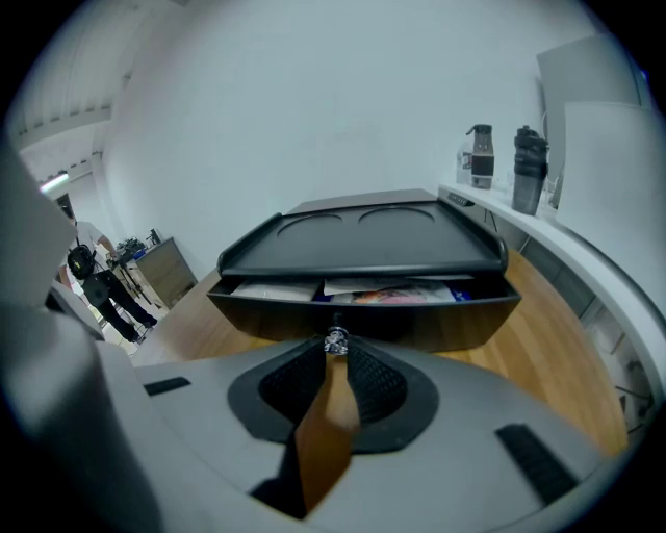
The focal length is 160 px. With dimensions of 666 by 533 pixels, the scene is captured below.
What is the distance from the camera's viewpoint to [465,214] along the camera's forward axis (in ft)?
0.38

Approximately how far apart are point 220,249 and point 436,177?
1526 millimetres

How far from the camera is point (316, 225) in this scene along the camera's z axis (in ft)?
0.58

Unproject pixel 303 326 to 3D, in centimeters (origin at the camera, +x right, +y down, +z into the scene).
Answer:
(-2.5, 5.1, 12.2)

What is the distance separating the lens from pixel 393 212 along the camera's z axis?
0.574 ft

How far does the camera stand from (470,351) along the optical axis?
107 mm

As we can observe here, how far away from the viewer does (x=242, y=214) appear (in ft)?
2.96

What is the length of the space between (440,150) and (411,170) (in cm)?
16.2

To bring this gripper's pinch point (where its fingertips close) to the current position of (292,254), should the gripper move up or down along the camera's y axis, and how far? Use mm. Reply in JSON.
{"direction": "up", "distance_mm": 61}

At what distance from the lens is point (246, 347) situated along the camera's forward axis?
14.1 cm

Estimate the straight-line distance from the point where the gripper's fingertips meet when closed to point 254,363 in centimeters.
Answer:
5.5

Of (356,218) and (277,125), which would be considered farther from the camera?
(277,125)

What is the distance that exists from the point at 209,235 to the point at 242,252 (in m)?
1.30

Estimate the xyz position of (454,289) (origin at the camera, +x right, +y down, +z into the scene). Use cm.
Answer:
(10.4, 2.3, 11.7)

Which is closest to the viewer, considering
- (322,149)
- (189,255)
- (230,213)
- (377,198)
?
(377,198)

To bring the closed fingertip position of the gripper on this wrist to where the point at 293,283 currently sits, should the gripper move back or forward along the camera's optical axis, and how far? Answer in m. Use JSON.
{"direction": "forward", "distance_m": 0.030}

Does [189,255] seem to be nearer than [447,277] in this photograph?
No

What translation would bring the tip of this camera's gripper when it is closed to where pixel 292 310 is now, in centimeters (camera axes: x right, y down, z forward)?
(-2.5, -1.7, 0.9)

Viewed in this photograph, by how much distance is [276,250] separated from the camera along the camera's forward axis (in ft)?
0.49

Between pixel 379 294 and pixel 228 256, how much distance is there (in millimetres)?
150

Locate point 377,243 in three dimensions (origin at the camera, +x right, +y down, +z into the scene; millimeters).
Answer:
(37, -18, 134)

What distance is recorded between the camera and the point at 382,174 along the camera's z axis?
0.64 metres

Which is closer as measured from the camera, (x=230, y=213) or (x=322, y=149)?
(x=322, y=149)

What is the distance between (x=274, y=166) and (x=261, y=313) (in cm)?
83.4

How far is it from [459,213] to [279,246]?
0.599ft

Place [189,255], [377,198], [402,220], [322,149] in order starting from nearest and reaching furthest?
[402,220] < [377,198] < [322,149] < [189,255]

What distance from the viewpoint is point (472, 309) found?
3.54 inches
